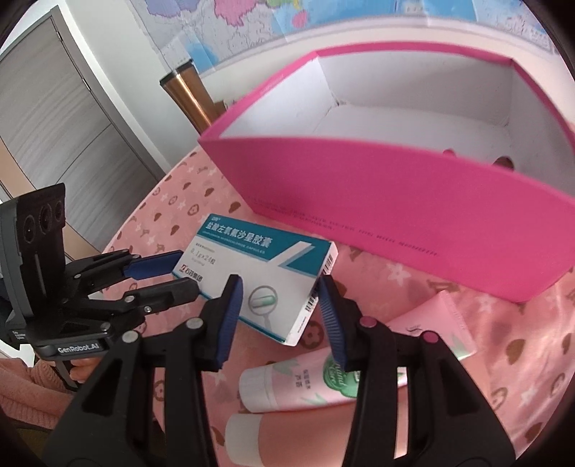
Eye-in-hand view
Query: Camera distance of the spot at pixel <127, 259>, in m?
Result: about 0.161 m
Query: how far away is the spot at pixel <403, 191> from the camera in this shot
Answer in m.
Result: about 0.093 m
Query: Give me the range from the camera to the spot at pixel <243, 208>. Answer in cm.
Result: about 26.1 cm
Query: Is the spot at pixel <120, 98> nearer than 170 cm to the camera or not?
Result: yes
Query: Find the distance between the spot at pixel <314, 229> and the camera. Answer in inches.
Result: about 7.6 in
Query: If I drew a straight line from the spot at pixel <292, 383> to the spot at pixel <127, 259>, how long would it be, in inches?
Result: about 6.5 in
